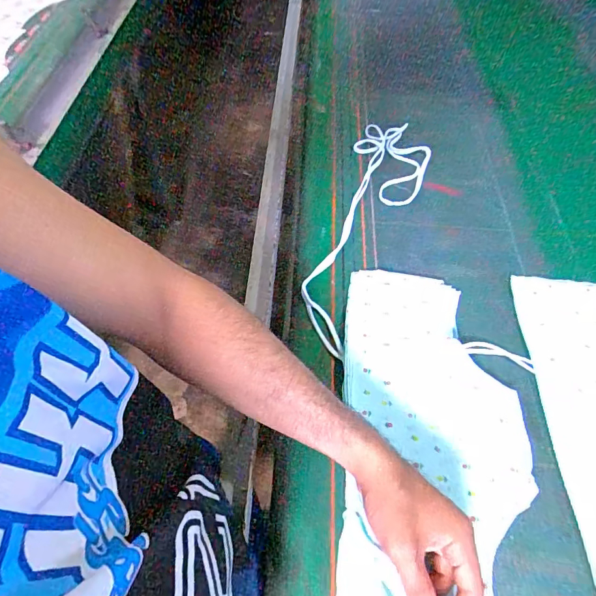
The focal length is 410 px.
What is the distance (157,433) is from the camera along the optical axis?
0.39 metres

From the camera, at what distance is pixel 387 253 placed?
0.63 metres

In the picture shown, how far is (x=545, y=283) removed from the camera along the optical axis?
1.951 feet

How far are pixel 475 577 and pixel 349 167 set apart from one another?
630mm

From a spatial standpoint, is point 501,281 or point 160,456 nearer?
point 160,456

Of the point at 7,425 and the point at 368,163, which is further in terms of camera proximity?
the point at 368,163

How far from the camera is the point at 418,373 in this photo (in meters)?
0.50

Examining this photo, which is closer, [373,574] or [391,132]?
[373,574]

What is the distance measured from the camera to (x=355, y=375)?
1.594 feet

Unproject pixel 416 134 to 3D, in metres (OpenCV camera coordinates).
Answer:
(0.226, -0.314, 0.781)

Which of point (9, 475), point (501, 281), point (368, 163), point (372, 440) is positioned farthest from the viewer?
point (368, 163)

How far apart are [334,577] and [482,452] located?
8.00 inches

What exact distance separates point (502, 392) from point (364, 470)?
23.7 cm

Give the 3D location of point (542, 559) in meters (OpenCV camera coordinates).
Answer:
(0.249, 0.266, 0.416)

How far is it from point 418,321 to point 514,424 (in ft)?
0.53

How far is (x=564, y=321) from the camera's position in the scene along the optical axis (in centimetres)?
55.9

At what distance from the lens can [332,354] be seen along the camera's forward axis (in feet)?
1.70

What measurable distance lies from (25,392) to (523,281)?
2.030ft

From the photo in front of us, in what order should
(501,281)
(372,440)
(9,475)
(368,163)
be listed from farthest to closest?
1. (368,163)
2. (501,281)
3. (372,440)
4. (9,475)

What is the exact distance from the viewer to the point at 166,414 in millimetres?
391

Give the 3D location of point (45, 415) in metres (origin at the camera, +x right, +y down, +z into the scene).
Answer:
(-0.130, 0.061, 0.211)

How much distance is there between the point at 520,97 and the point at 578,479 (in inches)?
22.24

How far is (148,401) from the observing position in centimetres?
38.2
